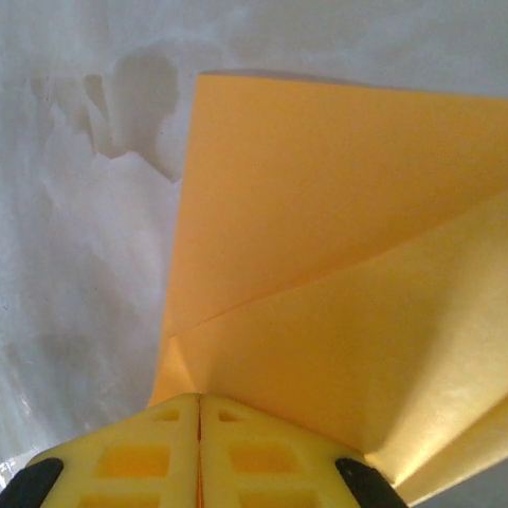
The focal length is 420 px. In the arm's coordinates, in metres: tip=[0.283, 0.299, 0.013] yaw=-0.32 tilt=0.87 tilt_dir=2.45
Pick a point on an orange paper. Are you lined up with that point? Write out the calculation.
Orange paper: pixel (354, 290)
Where the gripper would land if lowered vertically: (214, 409)
Error right in the picture ≈ 0.032 m
Error up in the picture ≈ 0.035 m
Picture right, in the arm's axes = (cos(yaw), sin(yaw)) = (cos(-0.32), sin(-0.32)) = (0.949, -0.315)
Picture up, in the arm's axes = (-sin(yaw), cos(yaw)) = (0.315, 0.949)
Move = error right * picture right + error up * picture up = 0.032 * (0.949, -0.315) + 0.035 * (0.315, 0.949) = (0.041, 0.023) m
Target = tip + move = (0.283, 0.299) + (0.041, 0.023) = (0.324, 0.322) m
Distance to move = sqrt(0.041^2 + 0.023^2) = 0.047 m
Lined up (within 0.02 m)? 0.047 >= 0.02, so no
